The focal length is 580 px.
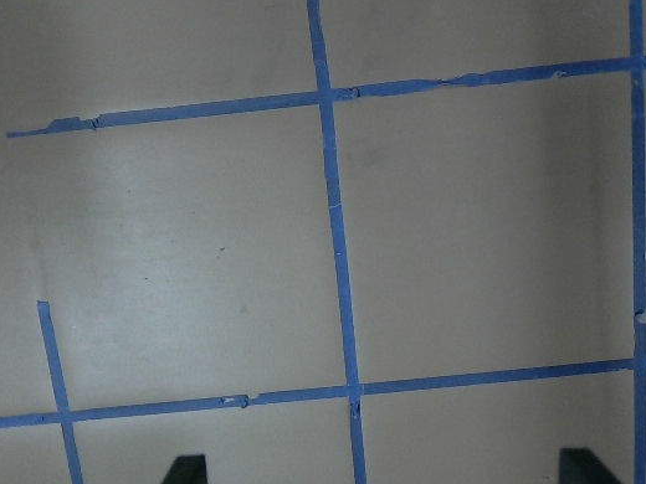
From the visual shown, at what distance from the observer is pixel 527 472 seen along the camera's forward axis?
488 millimetres

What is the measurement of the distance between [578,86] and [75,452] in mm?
511

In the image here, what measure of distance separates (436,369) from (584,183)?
7.48 inches

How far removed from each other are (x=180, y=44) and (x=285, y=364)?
0.266 meters

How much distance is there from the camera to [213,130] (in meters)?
0.453

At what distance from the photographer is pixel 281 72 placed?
44.5cm

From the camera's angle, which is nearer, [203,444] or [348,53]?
[348,53]

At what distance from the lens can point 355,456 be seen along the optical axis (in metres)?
0.491

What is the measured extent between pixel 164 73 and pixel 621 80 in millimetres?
348

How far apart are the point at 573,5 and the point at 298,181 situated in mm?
244

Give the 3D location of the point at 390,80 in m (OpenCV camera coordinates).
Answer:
(0.052, -0.124, 0.443)

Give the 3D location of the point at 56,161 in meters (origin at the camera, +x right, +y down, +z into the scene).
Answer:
(-0.209, -0.063, 0.461)

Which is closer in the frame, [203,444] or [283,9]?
[283,9]

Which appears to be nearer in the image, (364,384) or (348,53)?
(348,53)

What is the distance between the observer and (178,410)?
490 mm

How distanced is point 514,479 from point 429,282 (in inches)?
7.55

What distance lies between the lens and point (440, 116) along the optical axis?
1.462 feet

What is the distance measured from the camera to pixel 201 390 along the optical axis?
486 millimetres

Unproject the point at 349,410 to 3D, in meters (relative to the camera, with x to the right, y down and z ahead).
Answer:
(0.023, 0.142, 0.485)

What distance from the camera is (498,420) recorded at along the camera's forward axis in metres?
0.482

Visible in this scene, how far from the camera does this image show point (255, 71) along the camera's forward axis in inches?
17.53
